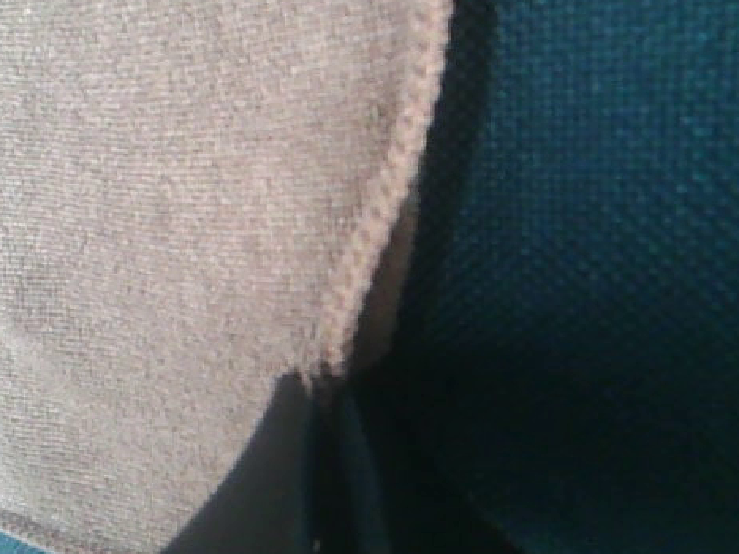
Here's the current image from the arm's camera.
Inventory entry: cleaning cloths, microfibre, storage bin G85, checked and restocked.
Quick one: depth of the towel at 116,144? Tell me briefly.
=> 12.5 centimetres.
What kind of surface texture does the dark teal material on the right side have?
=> A woven, grid-like texture
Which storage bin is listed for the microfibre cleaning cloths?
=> The cleaning cloths are listed in storage bin G85.
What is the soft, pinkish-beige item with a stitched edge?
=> A piece of cloth, like a towel
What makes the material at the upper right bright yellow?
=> It isn't yellow; it's dark teal
